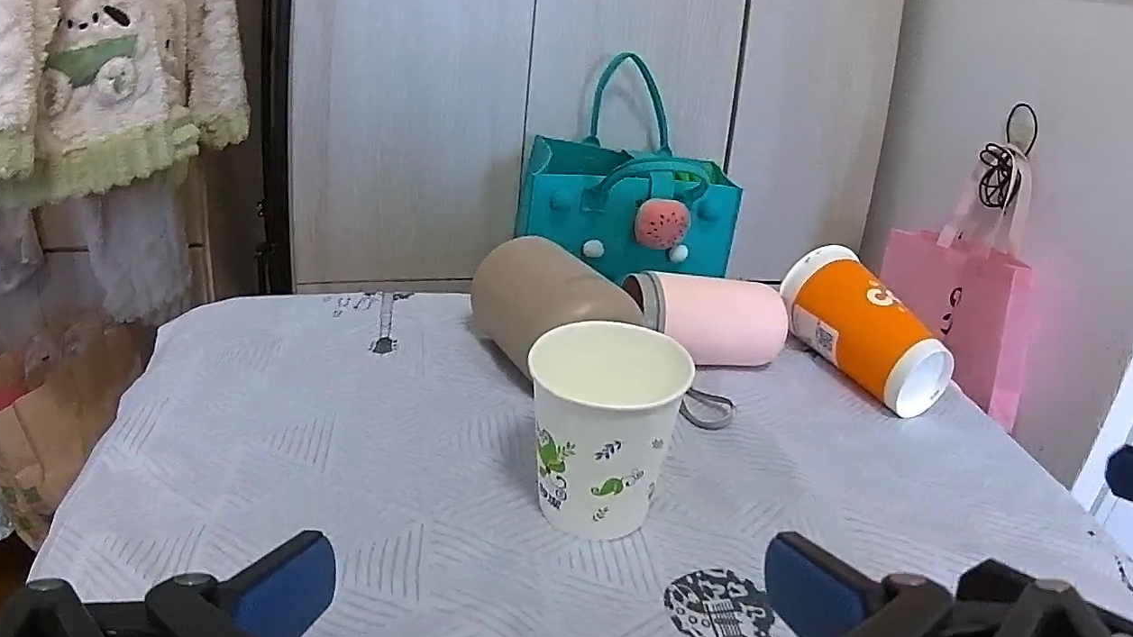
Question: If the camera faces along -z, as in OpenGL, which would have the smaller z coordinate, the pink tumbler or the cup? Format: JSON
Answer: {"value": "the pink tumbler"}

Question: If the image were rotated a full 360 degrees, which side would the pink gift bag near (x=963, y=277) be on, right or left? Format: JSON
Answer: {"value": "right"}

